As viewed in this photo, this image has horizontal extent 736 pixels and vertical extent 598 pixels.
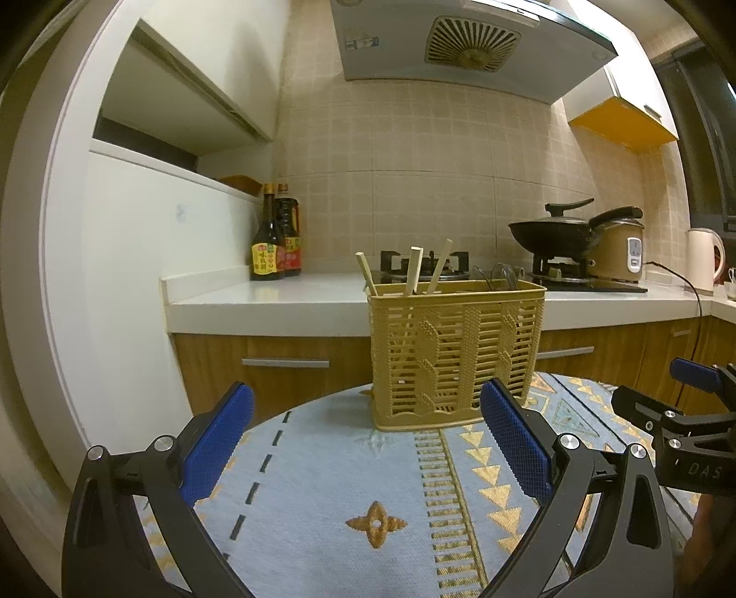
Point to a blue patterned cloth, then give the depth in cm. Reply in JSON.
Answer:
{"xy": [321, 497], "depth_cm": 18.8}

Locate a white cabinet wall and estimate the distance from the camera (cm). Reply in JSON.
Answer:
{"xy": [129, 294], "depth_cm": 30.8}

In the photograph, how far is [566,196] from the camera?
883mm

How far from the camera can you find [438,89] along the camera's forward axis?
827 mm

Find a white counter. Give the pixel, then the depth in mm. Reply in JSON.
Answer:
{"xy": [275, 299], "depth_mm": 426}

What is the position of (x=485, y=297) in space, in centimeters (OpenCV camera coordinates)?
(10.6, -0.7, 24.2)

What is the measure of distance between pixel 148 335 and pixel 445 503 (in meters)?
0.458

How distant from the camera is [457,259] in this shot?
693 mm

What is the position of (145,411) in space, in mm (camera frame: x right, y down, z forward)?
(-349, 167, 318)

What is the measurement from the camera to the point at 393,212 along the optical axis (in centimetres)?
92.6

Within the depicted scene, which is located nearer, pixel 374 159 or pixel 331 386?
pixel 331 386

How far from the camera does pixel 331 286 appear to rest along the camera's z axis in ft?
1.835

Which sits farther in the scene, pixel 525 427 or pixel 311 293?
pixel 311 293

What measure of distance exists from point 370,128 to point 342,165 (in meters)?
0.177

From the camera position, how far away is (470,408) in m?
0.270

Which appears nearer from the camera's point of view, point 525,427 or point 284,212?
point 525,427

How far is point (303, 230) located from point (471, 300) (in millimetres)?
809

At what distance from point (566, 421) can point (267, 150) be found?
3.606ft

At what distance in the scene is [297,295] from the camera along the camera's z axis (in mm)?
458

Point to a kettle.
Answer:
(704, 261)

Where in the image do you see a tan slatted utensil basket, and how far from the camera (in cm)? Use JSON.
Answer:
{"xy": [453, 354], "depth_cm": 25.5}

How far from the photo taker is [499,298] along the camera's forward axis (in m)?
0.243
